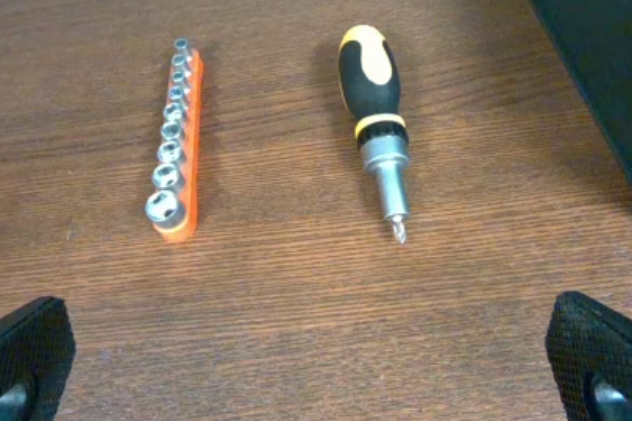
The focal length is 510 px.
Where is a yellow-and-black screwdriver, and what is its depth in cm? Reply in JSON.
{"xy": [369, 74], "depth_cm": 25.0}
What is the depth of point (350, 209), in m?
0.240
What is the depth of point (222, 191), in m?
0.255
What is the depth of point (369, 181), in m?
0.248
